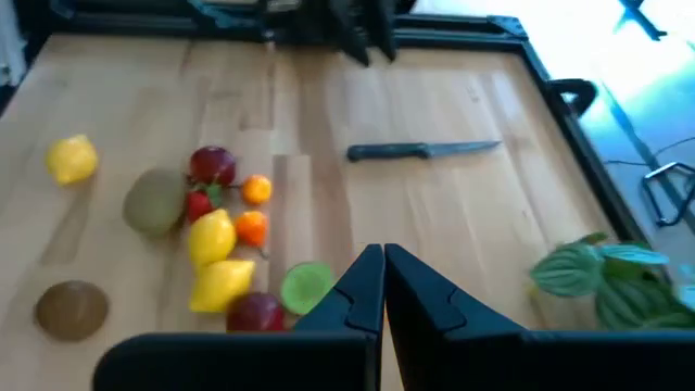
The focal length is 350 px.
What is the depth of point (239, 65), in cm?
50.5
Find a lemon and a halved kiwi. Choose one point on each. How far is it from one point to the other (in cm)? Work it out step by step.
Lemon: pixel (223, 282), depth: about 30.1 cm
Halved kiwi: pixel (307, 282), depth: about 31.6 cm
Gap across the image: about 7.1 cm
Depth gap = 31.6 - 30.1 = 1.5 cm
Distance = sqrt(gap across the image^2 + depth gap^2) = sqrt(7.1^2 + 1.5^2) = 7.3 cm
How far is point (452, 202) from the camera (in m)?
0.420
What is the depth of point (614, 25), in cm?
242.0
